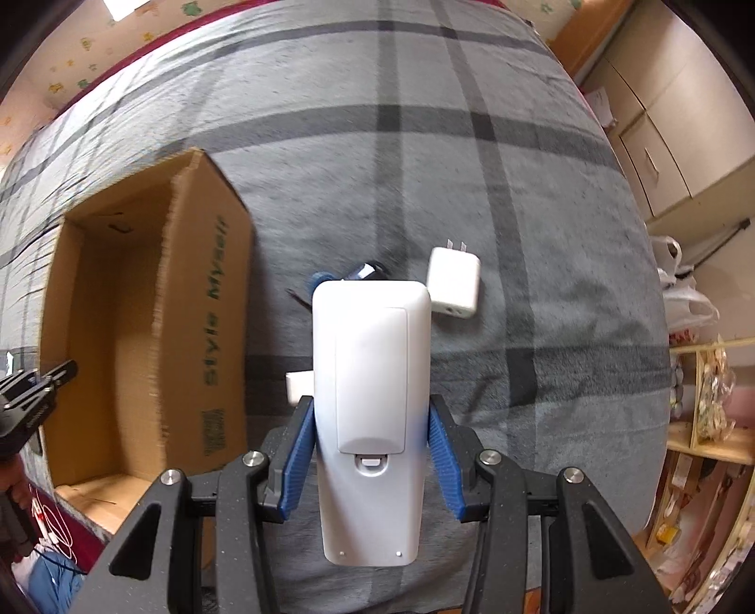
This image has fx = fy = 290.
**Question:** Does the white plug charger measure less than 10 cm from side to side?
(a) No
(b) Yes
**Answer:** (b)

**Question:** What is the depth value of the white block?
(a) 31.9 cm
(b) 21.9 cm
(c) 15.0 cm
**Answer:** (b)

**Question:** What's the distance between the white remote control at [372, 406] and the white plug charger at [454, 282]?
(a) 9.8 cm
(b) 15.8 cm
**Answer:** (b)

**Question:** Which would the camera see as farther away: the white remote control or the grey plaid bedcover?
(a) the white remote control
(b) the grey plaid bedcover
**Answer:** (b)

